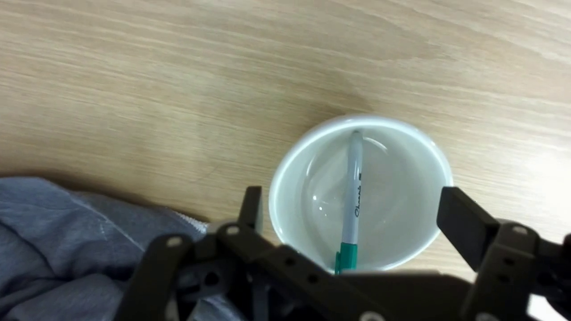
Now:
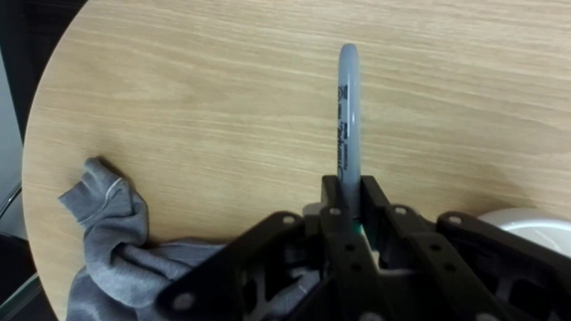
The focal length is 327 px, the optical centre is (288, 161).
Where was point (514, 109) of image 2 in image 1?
[358, 1]
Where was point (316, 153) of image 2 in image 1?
[133, 49]
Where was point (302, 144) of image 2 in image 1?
[112, 36]
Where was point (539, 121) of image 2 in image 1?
[383, 18]
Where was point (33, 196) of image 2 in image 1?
out of view
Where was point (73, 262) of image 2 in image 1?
out of view
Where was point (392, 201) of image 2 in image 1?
[232, 116]
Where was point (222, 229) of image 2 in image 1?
[16, 160]
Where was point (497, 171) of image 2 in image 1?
[342, 80]
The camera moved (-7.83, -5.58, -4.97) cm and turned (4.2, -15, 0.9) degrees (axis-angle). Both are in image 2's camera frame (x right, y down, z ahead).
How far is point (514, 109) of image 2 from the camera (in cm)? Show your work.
Same point in image 1: (358, 1)
Lens distortion: small
With the camera's turn undone = (358, 1) rotated by (-4.2, 15, -0.9) degrees = (448, 15)
Shift in y = 15 - 109 = -94 px
Pixels from centre = 15 - 161 = -146 px
Depth = (focal length * move down - pixels from centre * move ahead) / shift = (327 * (-5.58) - (-146) * (-4.97)) / (-94) = (-1824.66 - 725.62) / (-94) = -2550.28 / (-94) = 27.1 cm
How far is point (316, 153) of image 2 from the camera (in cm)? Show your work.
Same point in image 1: (133, 49)
Lens distortion: small
With the camera's turn undone = (133, 49) rotated by (-4.2, 15, -0.9) degrees = (229, 85)
Shift in x = 229 - 316 = -87 px
Pixels from centre = 229 - 288 = -59 px
Depth = (focal length * move right - pixels from centre * move ahead) / shift = (327 * (-7.83) - (-59) * (-4.97)) / (-87) = (-2560.41 - 293.23) / (-87) = -2853.64 / (-87) = 32.8 cm
